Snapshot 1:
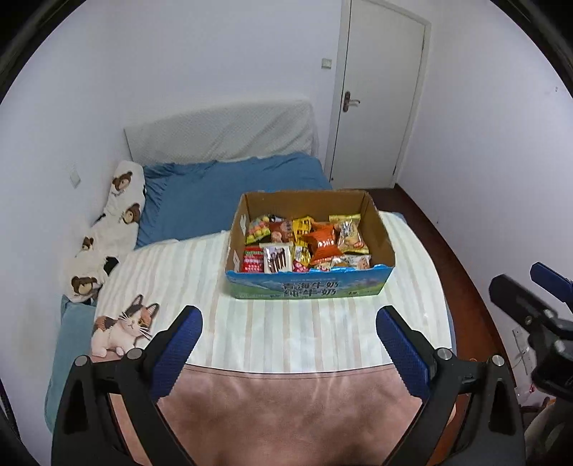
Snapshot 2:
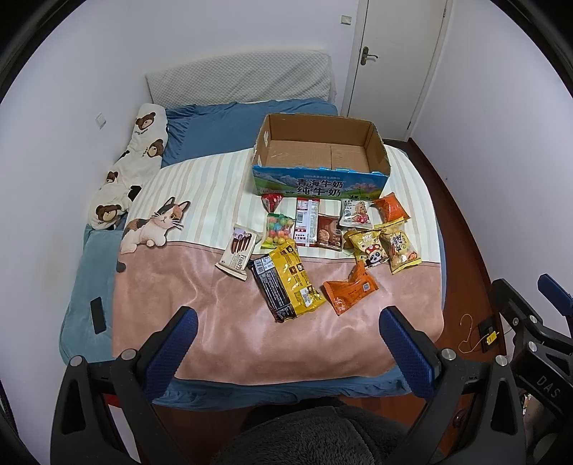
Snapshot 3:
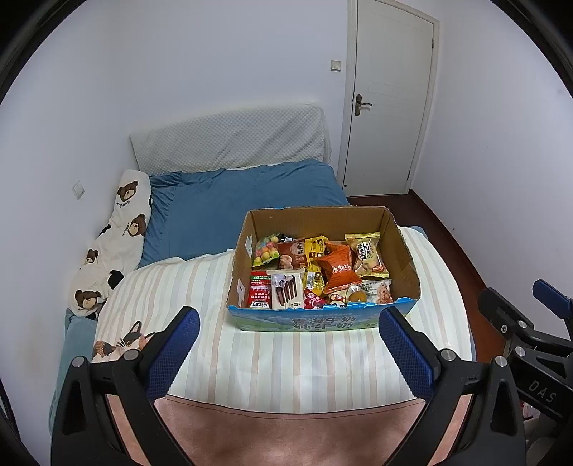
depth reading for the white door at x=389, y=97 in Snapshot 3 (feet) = 4.6
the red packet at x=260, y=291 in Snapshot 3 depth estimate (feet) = 1.5
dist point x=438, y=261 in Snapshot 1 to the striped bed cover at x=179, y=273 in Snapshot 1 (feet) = 6.3
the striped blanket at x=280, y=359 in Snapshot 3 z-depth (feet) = 1.2
